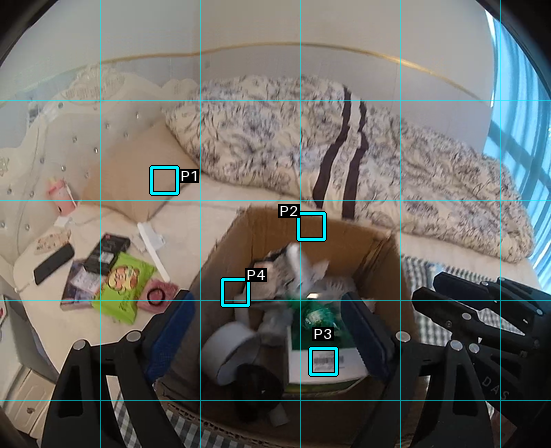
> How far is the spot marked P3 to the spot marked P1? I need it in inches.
Approx. 24.6 inches.
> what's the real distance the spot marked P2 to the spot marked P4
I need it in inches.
Approx. 5.8 inches.
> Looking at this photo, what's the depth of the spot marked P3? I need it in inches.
Approx. 7.7 inches.
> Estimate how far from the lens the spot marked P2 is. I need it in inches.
Approx. 11.4 inches.
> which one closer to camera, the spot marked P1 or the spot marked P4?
The spot marked P4.
